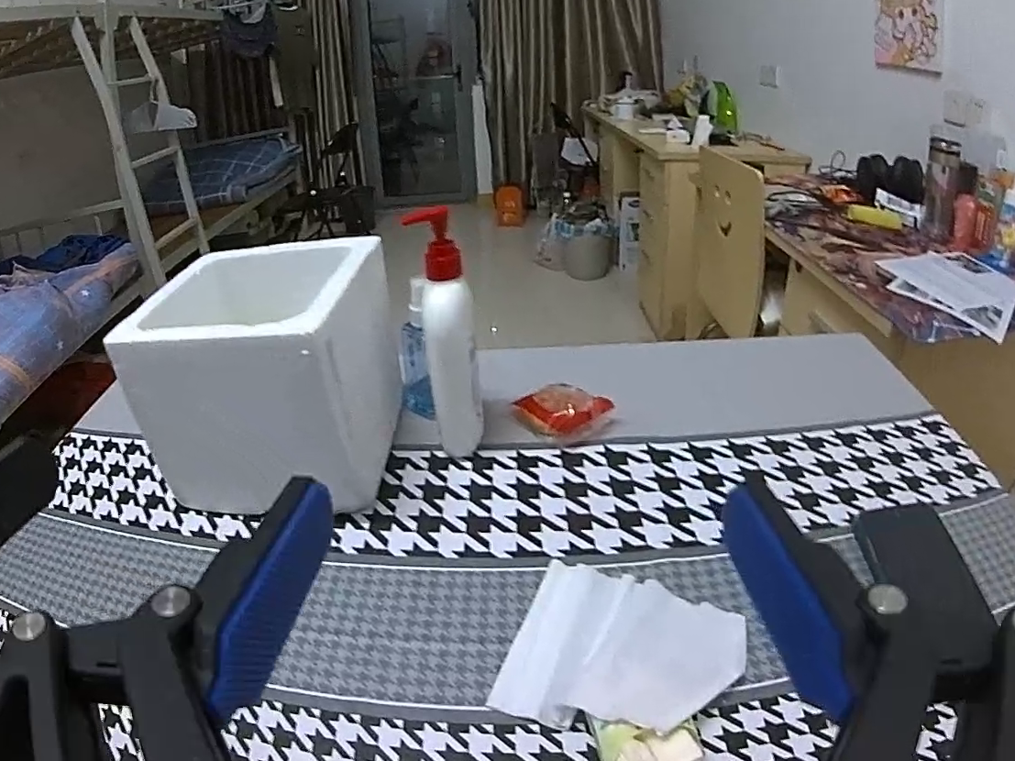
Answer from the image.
(1) How long does the red snack packet at 558,412 measure from end to end? No need to be exact.
Solution: Best guess, 3 inches.
(2) Work out whether the red snack packet at 558,412 or the white foam box at 258,370 is the more distant one.
Solution: The more distant is the red snack packet.
(3) Distance, the red snack packet at 558,412 to the white foam box at 258,370? No need to be exact.
Solution: Roughly 10 inches in a straight line.
